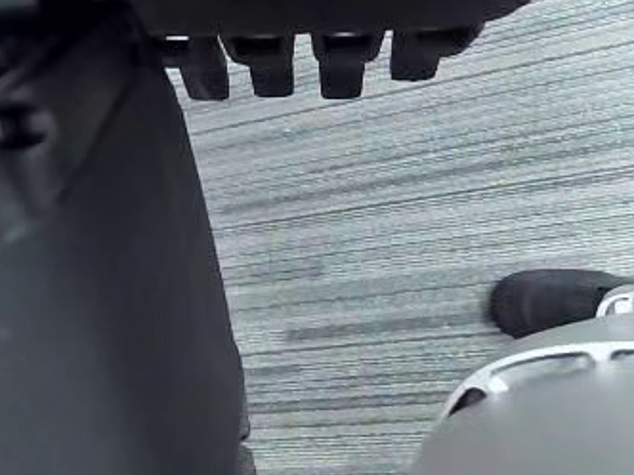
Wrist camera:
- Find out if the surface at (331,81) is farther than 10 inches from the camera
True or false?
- false
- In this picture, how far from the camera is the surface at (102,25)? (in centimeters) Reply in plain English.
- Relative to the camera, the surface at (102,25) sits at a depth of 5.9 centimeters.
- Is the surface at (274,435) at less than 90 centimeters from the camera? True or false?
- true
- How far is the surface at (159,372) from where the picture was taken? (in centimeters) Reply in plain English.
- Relative to the camera, the surface at (159,372) sits at a depth of 6.7 centimeters.
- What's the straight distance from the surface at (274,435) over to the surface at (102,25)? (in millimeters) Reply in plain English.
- The vector from the surface at (274,435) to the surface at (102,25) has a length of 582 millimeters.
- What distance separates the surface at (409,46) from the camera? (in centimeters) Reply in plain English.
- The estimated depth of the surface at (409,46) from the camera is 10.2 centimeters.
